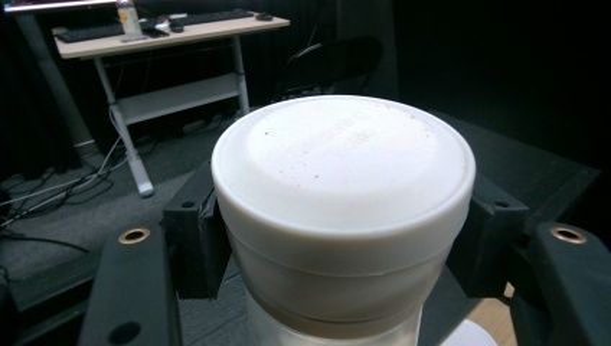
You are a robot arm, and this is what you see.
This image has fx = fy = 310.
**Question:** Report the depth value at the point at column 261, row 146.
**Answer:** I'd say 0.08 m.

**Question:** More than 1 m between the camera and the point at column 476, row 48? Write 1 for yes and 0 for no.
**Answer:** 0

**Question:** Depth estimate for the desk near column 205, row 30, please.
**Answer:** The desk near column 205, row 30 sits about 1.49 m away.

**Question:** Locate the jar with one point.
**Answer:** column 343, row 216

